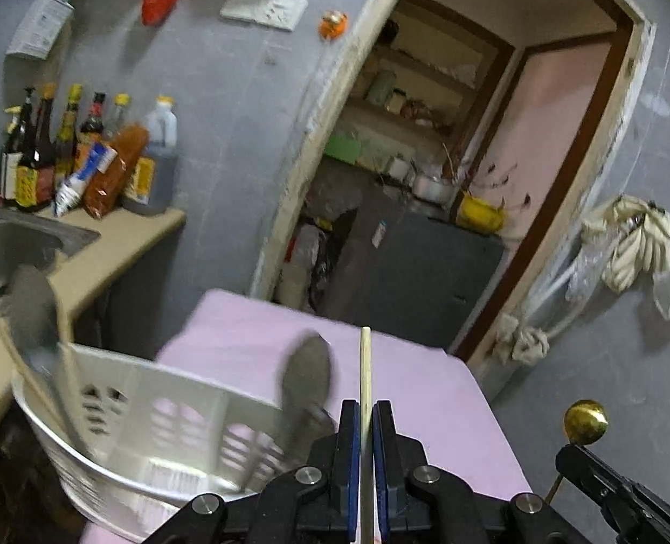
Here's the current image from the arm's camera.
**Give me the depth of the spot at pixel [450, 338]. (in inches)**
55.2

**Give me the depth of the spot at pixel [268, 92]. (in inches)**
24.9

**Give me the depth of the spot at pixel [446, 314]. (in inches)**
52.9

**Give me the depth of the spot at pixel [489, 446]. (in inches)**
15.0

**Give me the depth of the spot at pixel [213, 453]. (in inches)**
7.8

